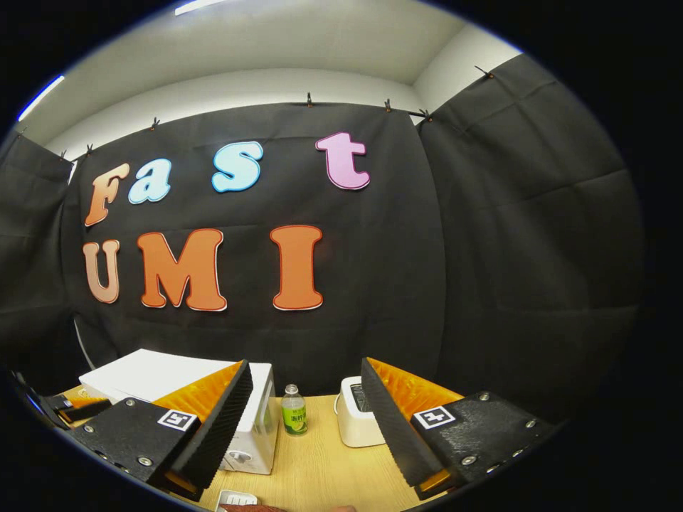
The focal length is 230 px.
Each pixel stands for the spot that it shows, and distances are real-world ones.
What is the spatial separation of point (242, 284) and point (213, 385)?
62.8 centimetres

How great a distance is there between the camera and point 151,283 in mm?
590

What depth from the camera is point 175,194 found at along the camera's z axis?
2.090 feet

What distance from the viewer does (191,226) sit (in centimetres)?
64.6

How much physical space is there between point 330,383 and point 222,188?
87.4cm

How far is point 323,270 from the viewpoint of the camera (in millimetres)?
724

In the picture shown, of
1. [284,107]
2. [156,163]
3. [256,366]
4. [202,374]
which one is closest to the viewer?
[202,374]

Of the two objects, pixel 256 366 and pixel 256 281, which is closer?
pixel 256 366

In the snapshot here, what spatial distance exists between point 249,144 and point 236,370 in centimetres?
86.8

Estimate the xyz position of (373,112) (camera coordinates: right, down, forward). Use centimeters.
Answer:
(18.0, -74.7, 84.6)

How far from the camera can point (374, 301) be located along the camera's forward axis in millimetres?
749

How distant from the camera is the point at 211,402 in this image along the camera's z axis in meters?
0.076

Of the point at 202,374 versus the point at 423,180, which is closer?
the point at 202,374

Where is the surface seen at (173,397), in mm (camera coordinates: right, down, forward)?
(-78, 80, 67)

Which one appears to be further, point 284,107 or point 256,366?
point 284,107

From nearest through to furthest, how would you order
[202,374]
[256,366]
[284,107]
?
1. [202,374]
2. [256,366]
3. [284,107]

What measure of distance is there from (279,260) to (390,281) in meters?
0.378

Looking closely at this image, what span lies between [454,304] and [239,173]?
953 millimetres

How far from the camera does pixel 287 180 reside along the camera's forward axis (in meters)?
0.729

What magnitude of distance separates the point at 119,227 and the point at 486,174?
1390mm

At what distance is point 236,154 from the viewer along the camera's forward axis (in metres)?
0.698

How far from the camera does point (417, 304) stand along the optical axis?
2.560ft

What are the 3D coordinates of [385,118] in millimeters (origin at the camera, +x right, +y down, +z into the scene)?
(233, -713, 858)
